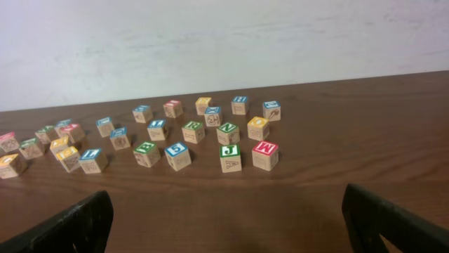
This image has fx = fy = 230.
Query: How far forward is the green block at <229, 150>, measured from the fingertips along where the gripper points? Give it in inches. No need to be exact.
Result: approximately 9 inches
